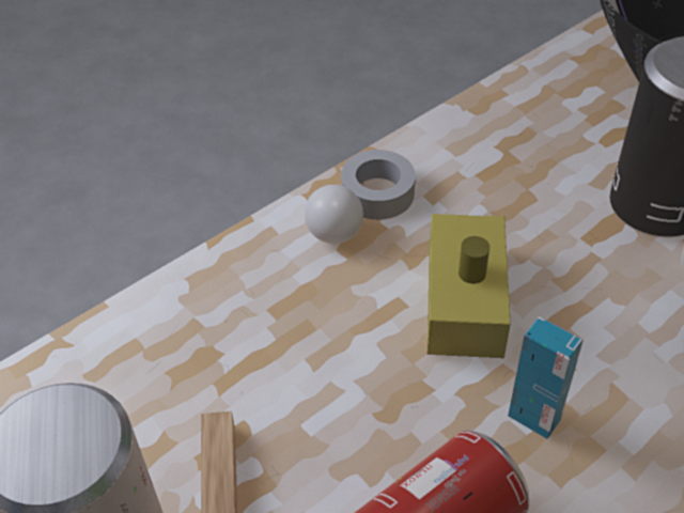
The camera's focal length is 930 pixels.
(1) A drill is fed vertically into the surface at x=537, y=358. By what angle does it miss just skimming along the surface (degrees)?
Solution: 0°
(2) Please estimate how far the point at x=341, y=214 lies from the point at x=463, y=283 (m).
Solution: 0.096 meters
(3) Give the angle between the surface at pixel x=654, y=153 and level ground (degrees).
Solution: 90°
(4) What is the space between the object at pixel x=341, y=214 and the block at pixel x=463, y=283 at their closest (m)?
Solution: 0.046 meters
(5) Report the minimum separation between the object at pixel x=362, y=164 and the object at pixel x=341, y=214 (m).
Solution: 0.004 meters
